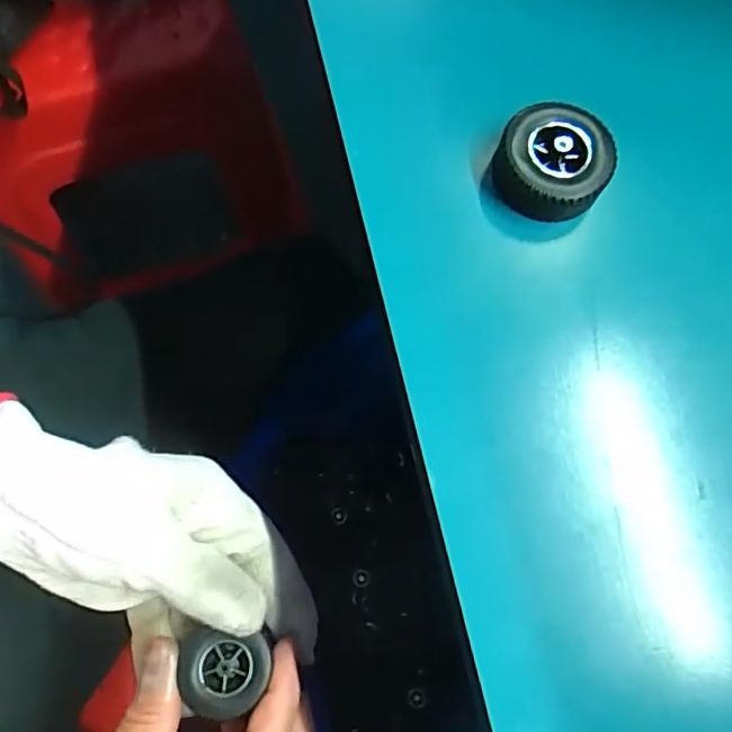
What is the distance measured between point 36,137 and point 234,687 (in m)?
0.49

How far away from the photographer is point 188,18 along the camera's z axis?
53.6 centimetres

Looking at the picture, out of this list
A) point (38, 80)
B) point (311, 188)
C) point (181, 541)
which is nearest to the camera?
point (181, 541)

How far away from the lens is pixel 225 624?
9.73 inches

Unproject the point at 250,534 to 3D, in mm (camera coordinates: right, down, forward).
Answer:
(-49, 72, 270)

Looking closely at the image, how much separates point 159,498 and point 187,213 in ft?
1.54

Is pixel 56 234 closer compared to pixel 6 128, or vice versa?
pixel 6 128

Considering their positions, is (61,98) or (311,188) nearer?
(61,98)

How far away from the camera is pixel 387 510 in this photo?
86.6cm

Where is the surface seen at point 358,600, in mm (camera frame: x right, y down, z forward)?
(-10, 312, 836)

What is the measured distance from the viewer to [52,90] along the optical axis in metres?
0.52

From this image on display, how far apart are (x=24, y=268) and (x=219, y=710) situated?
0.52 metres

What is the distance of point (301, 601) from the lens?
279 millimetres

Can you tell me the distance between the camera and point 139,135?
0.58 metres

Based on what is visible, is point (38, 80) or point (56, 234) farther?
point (56, 234)

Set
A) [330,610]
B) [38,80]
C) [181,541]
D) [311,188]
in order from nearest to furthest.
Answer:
1. [181,541]
2. [38,80]
3. [311,188]
4. [330,610]

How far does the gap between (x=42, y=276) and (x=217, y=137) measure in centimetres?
22.3

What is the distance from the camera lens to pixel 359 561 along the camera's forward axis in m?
0.85

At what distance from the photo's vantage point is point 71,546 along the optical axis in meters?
0.23

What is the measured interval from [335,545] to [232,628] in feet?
2.06

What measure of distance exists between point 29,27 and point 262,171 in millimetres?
229

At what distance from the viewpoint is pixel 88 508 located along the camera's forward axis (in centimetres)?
24.1

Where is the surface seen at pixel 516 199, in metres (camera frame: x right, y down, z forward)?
(0.051, -0.056, 0.213)
